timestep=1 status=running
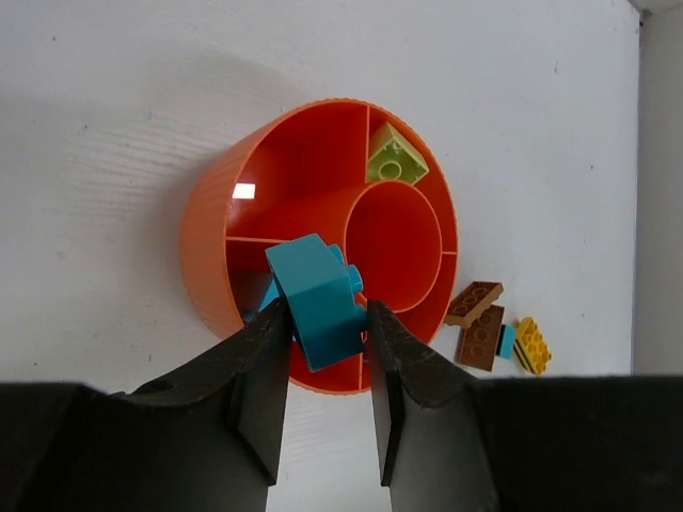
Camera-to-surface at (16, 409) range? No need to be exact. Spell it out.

three centimetres

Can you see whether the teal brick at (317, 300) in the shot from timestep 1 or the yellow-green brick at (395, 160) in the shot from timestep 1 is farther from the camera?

the yellow-green brick

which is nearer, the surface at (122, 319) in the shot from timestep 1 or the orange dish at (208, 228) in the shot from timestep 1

the orange dish at (208, 228) in the shot from timestep 1

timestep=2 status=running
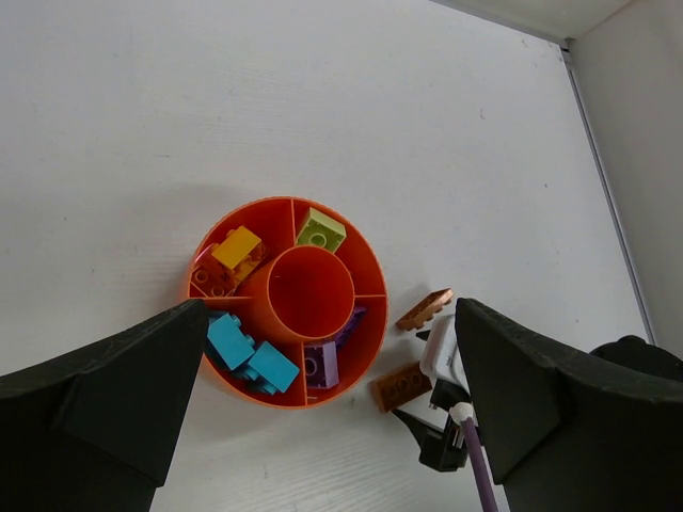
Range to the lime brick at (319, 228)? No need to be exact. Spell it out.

thirty-one centimetres

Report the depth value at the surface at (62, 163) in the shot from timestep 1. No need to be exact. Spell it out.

twenty-one centimetres

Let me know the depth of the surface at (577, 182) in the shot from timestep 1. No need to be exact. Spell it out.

fifty-five centimetres

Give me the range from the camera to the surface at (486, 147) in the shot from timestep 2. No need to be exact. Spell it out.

fifty-eight centimetres

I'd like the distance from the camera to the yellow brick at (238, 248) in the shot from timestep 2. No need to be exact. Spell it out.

twenty-nine centimetres

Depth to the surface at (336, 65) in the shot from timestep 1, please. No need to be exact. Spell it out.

thirty-one centimetres

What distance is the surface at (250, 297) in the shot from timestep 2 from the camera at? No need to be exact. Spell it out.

twenty-seven centimetres

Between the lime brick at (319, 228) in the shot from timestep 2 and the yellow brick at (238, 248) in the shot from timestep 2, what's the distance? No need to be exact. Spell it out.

six centimetres

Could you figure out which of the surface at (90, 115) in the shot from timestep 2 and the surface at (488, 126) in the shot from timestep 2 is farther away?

the surface at (488, 126) in the shot from timestep 2

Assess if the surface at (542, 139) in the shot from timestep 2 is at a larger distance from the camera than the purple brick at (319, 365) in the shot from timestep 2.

yep

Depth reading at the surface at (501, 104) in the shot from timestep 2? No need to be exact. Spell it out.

sixty-two centimetres

